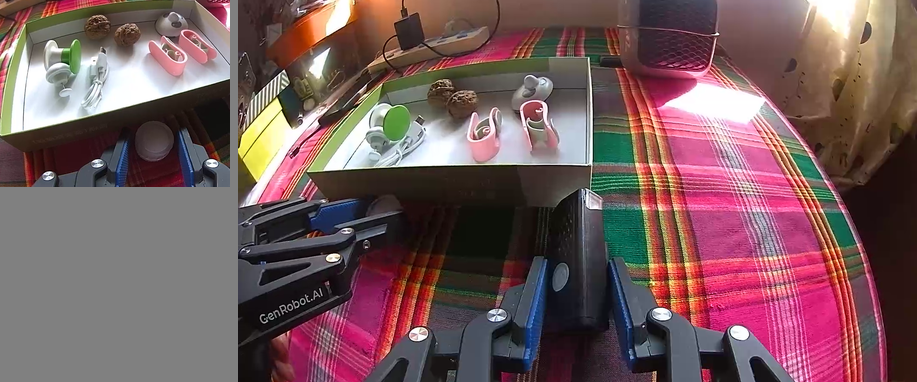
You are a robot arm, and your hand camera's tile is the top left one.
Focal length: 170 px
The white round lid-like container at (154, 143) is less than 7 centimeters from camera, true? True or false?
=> False
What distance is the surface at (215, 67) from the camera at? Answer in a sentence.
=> The distance from the camera to the surface at (215, 67) comes out to 16.4 centimeters.
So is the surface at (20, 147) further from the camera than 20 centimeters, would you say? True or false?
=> False
